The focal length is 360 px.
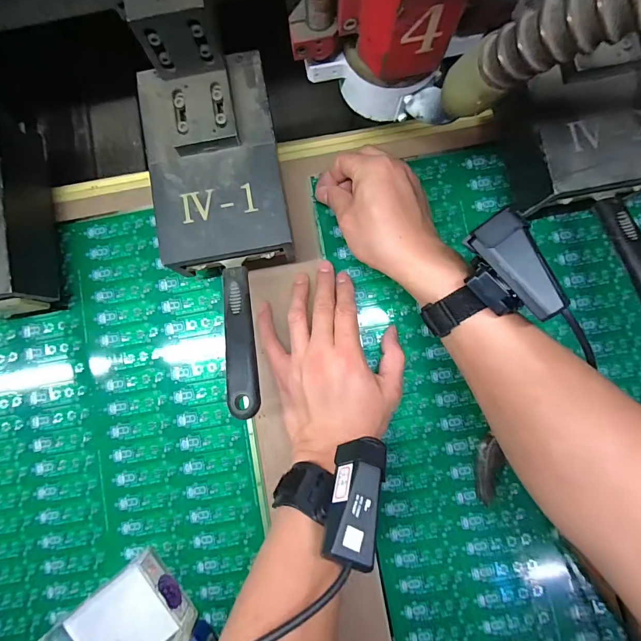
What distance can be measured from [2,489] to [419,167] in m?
0.52

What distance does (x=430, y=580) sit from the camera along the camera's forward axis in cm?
34.5

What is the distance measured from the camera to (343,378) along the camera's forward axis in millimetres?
307

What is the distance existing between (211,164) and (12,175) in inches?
6.94

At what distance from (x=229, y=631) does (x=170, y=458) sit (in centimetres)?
16.6

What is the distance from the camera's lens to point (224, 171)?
0.29 metres

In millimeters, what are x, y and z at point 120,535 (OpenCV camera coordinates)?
(-192, 206, 349)

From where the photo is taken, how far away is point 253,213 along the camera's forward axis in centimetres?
28.4

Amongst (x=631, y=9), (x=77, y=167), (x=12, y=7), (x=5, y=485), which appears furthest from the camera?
(x=77, y=167)

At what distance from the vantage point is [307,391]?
1.036ft

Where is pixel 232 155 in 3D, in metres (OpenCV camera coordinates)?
(-0.071, -0.132, 0.286)

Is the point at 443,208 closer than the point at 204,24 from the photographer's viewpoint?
No

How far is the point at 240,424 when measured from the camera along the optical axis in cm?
35.3

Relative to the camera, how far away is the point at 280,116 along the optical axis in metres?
0.54

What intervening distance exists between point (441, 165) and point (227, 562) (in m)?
0.44

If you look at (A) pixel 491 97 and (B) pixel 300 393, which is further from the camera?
(B) pixel 300 393

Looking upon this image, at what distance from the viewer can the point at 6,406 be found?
1.172 ft

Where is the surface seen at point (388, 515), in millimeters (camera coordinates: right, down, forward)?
(63, 181, 348)

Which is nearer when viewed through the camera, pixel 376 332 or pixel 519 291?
pixel 519 291

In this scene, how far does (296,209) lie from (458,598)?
1.303 feet

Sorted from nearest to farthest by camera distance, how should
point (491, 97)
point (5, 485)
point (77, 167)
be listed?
point (491, 97), point (5, 485), point (77, 167)

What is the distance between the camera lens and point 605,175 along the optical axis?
28.8 centimetres

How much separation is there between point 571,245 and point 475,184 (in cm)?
11.0
